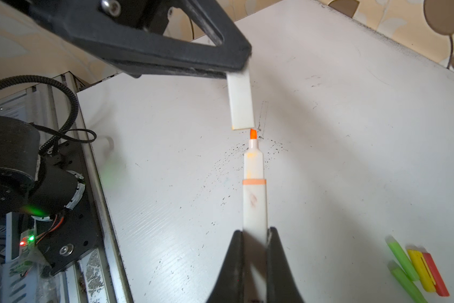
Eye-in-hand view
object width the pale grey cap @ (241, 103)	1.3 centimeters
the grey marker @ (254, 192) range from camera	8.9 centimeters
